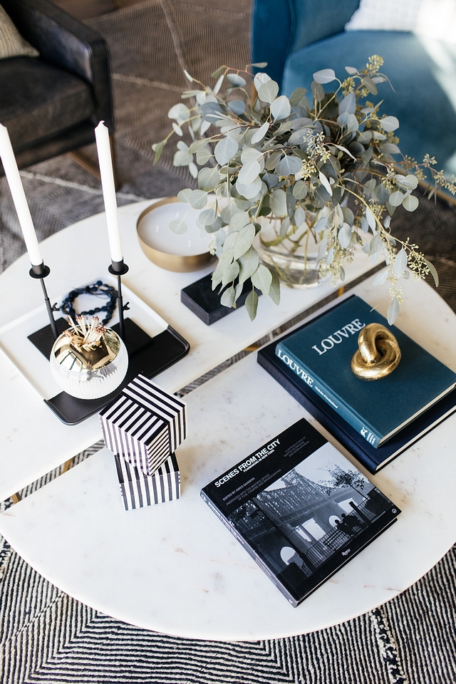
- width of the small striped box at [144, 425]?
- About 11.6cm.
- The brass bowl is how far from the camera?
- About 138.0cm.
- Depth of the black rectangular tray from the viewer?
- About 125.3cm.
- Distance of the tall taper candle at [109, 191] from the lens?
- About 102.9cm.
- I need the width of the brass bowl.
- About 15.1cm.
- how far the black candlestick holder at [118, 273] from the tall taper candle at [109, 191]
- About 13.3cm.
